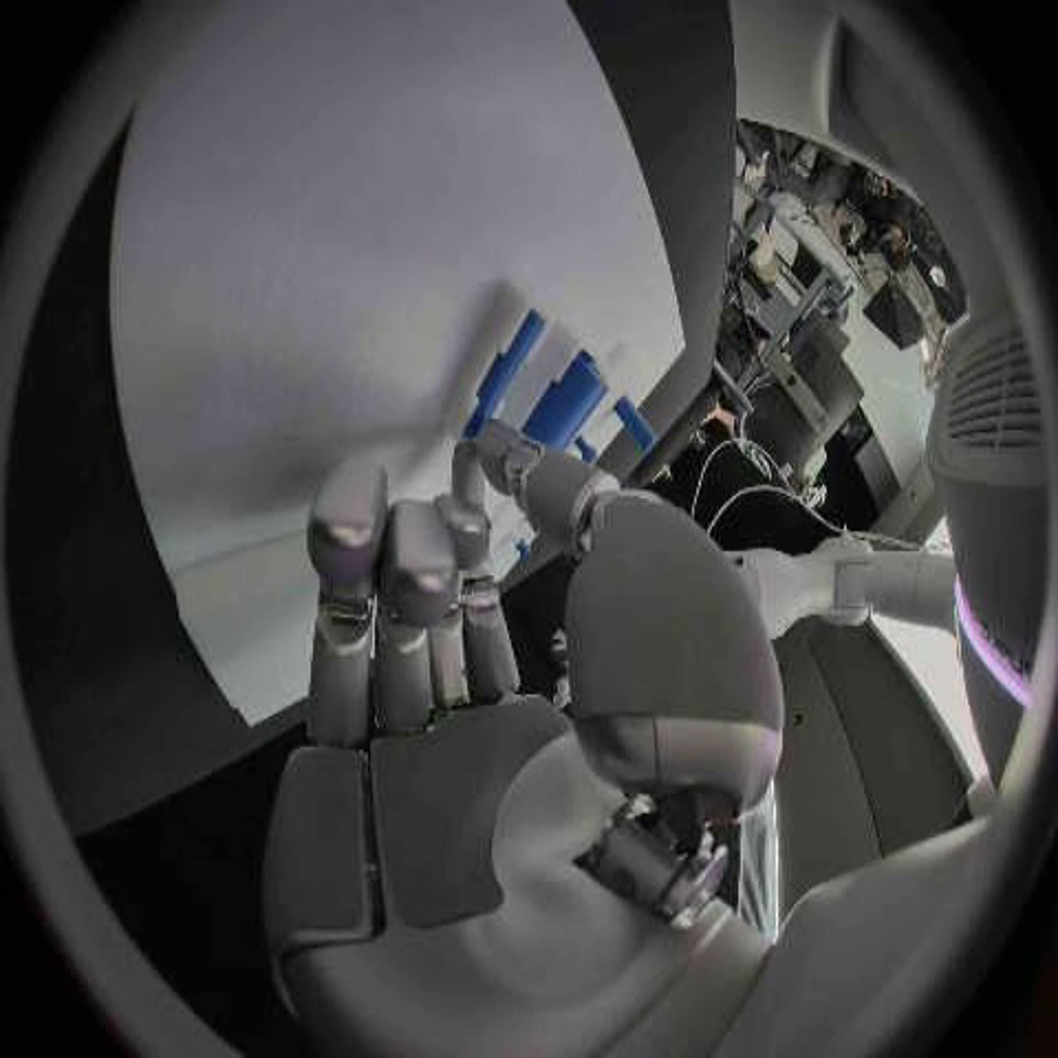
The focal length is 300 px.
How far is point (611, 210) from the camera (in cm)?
9.1
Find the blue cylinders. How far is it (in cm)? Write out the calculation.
Pixel: (565, 400)
Edge pixels: (546, 388), (589, 416)
Size in pixels = √((589 - 546)² + (416 - 388)²) = 51 px
True size ≈ 2.3 cm
Distance from the camera = focal length × true size / size in pixels = 300 × 2.3 / 51 = 13.5 cm
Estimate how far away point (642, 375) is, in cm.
25.4
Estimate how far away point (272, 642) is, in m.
0.132
